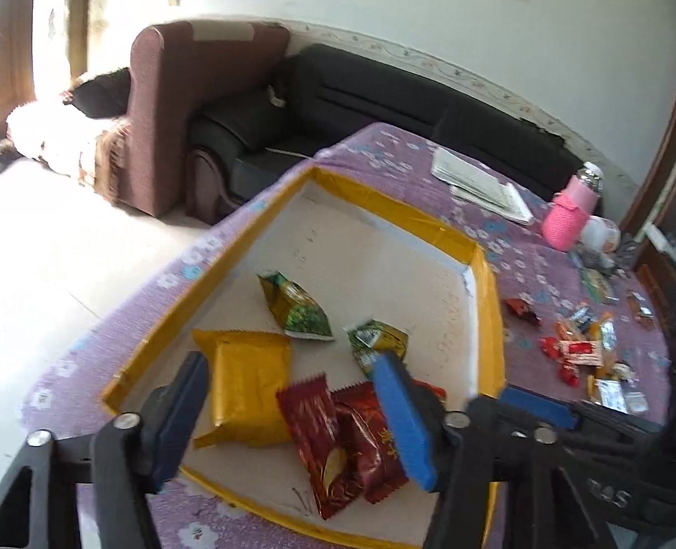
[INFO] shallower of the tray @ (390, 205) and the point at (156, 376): point at (156, 376)
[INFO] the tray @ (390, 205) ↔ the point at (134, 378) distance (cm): 30
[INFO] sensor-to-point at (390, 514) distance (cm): 16
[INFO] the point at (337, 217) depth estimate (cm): 35
